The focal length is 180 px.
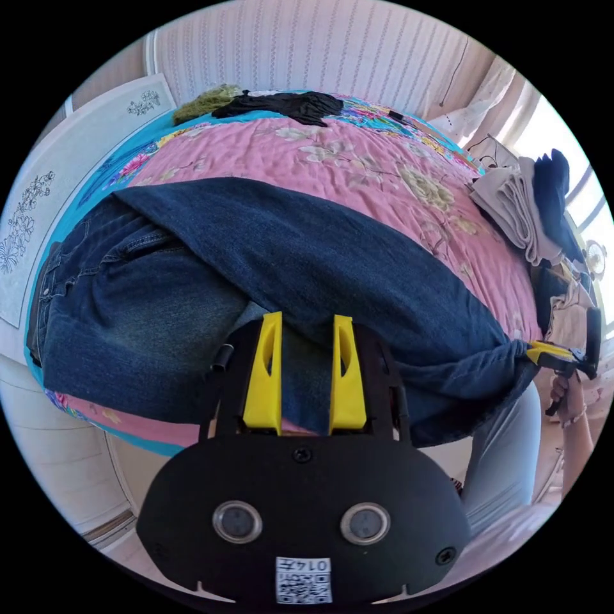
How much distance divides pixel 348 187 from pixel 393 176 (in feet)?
0.572

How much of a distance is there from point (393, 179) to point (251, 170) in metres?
0.332

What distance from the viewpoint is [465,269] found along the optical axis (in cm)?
26.8

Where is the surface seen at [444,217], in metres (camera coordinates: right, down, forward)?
(0.317, -0.224, 0.314)

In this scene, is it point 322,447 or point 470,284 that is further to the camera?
point 470,284

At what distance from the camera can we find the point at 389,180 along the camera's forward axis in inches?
13.27

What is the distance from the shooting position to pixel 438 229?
0.956 ft

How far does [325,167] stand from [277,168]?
0.333ft

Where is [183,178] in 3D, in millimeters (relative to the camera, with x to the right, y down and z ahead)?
(-275, -295, 267)

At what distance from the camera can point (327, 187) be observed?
28.6 centimetres

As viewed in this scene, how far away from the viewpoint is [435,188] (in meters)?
0.359

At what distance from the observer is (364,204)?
0.281 metres

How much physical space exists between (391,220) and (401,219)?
0.112 feet

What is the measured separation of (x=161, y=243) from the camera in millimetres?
180

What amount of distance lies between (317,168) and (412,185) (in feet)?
0.840

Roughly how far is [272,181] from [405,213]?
26.1 centimetres

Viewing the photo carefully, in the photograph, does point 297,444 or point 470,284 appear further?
point 470,284

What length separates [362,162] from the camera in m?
0.346

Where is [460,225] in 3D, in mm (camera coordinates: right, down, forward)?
(368, -213, 311)

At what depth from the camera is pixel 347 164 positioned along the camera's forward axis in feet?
1.083
